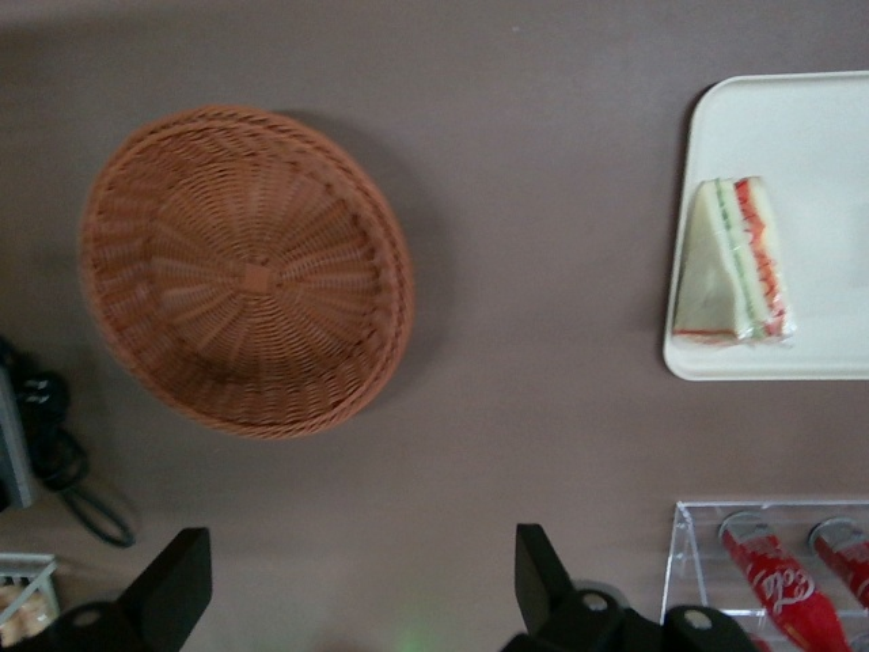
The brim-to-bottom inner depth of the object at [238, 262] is 44mm.
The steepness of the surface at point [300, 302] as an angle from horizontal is 1°.
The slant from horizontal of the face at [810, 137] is 0°.
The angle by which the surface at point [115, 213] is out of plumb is 32°.
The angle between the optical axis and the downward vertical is 20°.
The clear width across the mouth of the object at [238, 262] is 272mm.
